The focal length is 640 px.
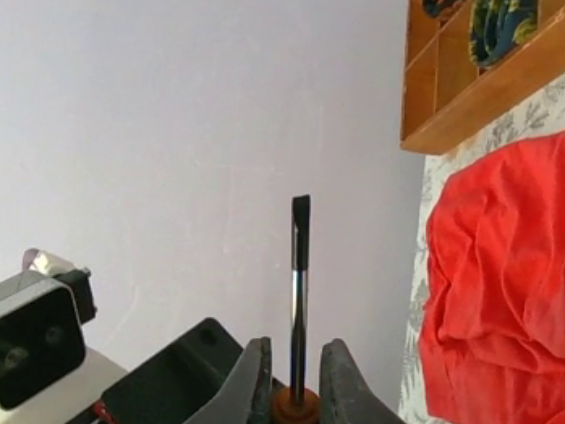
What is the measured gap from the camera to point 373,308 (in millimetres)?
758

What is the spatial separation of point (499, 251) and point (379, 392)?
33.5 centimetres

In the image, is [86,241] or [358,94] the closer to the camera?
[86,241]

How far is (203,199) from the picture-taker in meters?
0.73

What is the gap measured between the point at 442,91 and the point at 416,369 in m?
0.29

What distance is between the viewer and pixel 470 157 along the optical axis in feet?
2.03

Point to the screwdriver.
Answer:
(298, 287)

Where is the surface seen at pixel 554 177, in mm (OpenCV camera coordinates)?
(188, -24, 436)

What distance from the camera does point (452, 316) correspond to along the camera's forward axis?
0.53 metres

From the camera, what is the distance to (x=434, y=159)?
70.3cm

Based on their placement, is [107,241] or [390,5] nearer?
[107,241]

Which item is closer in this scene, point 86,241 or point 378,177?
point 86,241

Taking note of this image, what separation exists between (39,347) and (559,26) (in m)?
0.37

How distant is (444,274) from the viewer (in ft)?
1.87

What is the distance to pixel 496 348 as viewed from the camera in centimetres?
47.2

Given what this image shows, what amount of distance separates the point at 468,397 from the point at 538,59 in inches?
10.72

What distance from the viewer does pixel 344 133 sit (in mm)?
768

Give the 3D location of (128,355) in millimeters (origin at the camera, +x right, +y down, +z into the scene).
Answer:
(-173, 162, 706)
